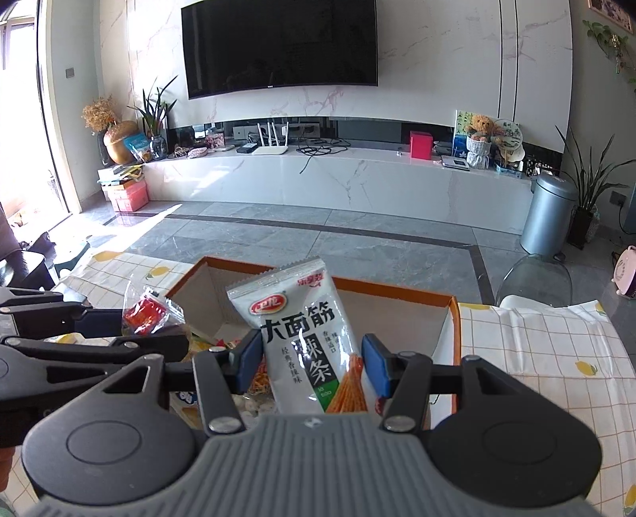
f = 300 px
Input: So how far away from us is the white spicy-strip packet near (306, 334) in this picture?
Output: 0.5 feet.
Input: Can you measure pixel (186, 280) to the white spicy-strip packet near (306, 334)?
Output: 0.8 feet.
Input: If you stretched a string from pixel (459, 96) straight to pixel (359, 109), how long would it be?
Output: 1.9 feet.
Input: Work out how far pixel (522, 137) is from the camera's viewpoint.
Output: 4.0 feet.
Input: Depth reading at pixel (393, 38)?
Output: 3.9 feet.
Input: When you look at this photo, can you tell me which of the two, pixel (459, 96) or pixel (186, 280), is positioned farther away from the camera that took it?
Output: Pixel (459, 96).
